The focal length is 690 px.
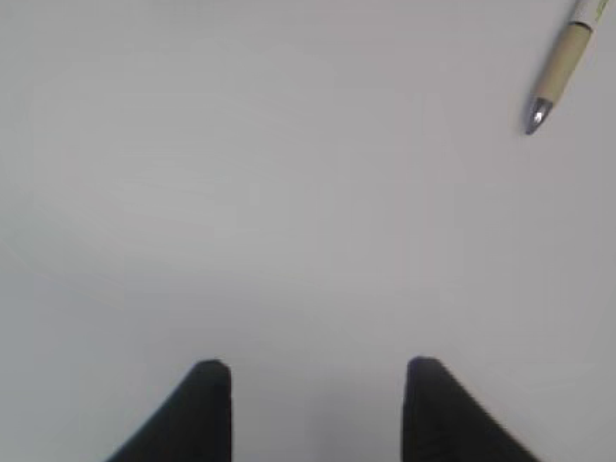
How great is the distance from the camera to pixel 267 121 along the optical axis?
31.1 centimetres

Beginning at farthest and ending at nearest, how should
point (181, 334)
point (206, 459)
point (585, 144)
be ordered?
point (585, 144) > point (181, 334) > point (206, 459)

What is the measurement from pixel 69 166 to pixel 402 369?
171 millimetres

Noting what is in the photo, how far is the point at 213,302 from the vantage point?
0.304 meters

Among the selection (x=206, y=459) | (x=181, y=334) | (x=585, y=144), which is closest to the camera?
(x=206, y=459)

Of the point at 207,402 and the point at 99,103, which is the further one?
the point at 99,103

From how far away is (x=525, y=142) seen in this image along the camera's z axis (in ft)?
1.060

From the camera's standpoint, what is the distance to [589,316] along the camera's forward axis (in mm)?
321

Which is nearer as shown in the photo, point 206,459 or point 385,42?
point 206,459

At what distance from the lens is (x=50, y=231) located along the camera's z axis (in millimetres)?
298

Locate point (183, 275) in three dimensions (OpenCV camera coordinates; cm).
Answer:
(-5.4, 1.9, 30.3)

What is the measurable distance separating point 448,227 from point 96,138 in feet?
0.531

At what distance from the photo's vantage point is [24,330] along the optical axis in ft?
0.967

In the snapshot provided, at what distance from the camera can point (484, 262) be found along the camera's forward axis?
317 mm

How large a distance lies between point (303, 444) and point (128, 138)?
0.506 feet

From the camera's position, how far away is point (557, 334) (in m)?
0.319

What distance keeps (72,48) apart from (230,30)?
0.069 meters

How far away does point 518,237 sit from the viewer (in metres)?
0.320

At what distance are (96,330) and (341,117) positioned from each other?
0.468ft

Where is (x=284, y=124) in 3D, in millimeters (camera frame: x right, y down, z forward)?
(-11, -48, 311)

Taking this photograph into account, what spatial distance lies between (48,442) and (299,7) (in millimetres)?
219

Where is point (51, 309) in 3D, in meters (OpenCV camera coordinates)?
(-0.109, 0.033, 0.296)
